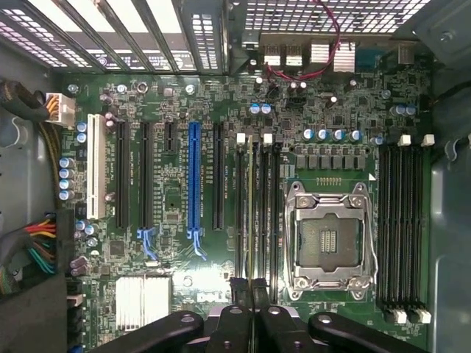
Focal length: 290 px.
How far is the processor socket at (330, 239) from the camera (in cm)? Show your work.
True size ~ 8.3 cm
Edges: (329, 289), (331, 193)
Apparent size = sqrt((331 - 329)**2 + (289 - 193)**2) = 96 px
Depth = focal length * true size / apparent size = 290 * 8.3 / 96 = 25.1 cm
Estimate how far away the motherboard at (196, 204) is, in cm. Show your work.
True size ~ 31.9 cm
Edges: (63, 205), (428, 203)
Apparent size = sqrt((428 - 63)**2 + (205 - 203)**2) = 365 px
Depth = focal length * true size / apparent size = 290 * 31.9 / 365 = 25.3 cm
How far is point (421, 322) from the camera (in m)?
0.239
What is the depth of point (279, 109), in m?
0.252
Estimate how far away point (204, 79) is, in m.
0.251
